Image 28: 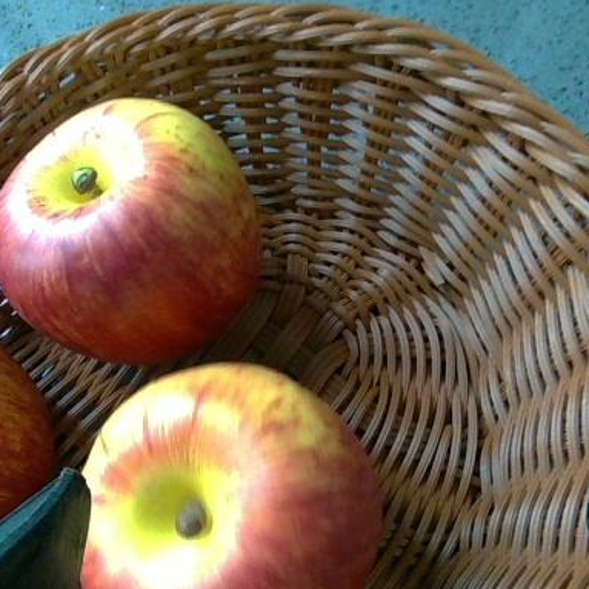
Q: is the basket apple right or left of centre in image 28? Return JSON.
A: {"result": "left"}
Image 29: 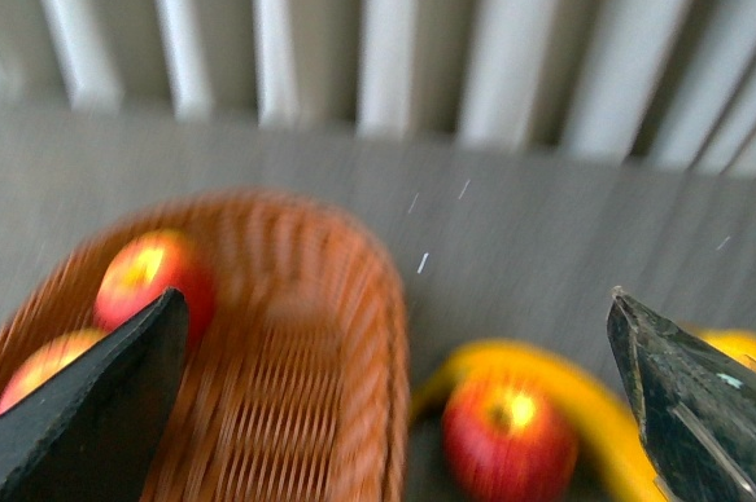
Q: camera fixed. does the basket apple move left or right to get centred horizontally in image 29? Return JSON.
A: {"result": "left"}
